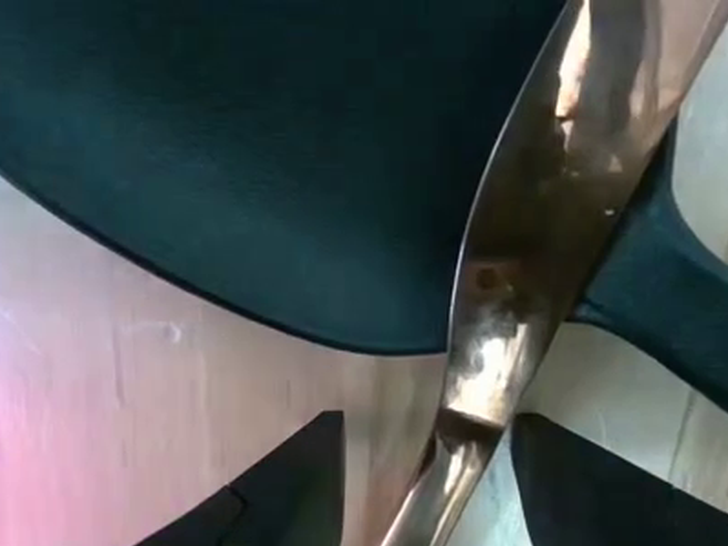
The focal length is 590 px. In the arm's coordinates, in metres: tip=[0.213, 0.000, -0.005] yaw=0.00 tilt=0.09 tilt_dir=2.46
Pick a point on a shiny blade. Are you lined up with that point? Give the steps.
Shiny blade: at (626, 46)
Where the gripper would land: (433, 437)
Offset right in the image ≈ 0.020 m
Offset up in the image ≈ 0.062 m
Image right, in the arm's axes = (cos(yaw), sin(yaw)) = (cos(0.00), sin(0.00)) = (1.000, 0.000)
Image up, in the arm's axes = (-sin(yaw), cos(yaw)) = (0.000, 1.000)
Move = offset right · image right + offset up · image up = 0.020 · (1.000, 0.000) + 0.062 · (0.000, 1.000) = (0.020, 0.062) m
New position = tip + move = (0.213, 0.000) + (0.020, 0.062) = (0.233, 0.062) m
Distance to move = √(0.020² + 0.062²) = 0.065 m
Lined up (within 0.02 m)? 0.065 ≥ 0.02, so no
